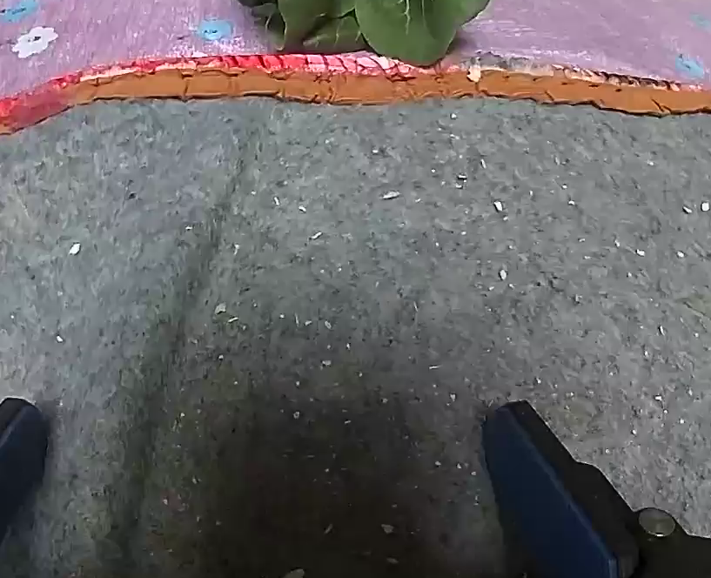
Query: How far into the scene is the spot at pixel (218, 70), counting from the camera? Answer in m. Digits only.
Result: 0.164
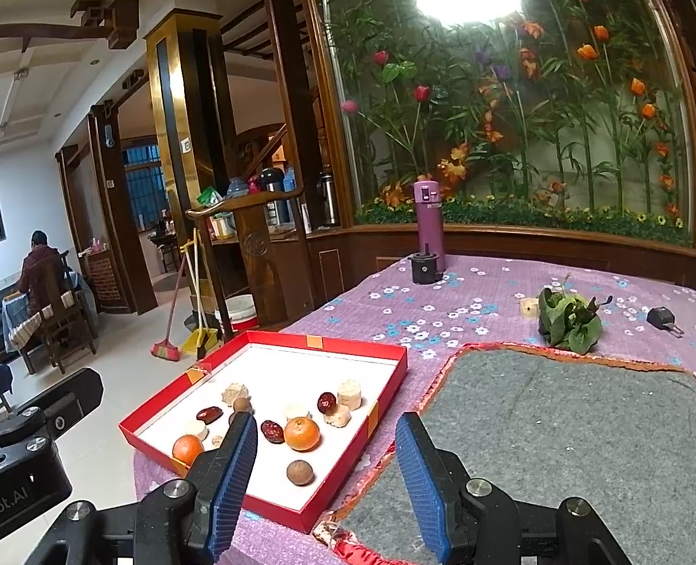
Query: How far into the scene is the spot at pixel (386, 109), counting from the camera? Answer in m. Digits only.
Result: 1.575
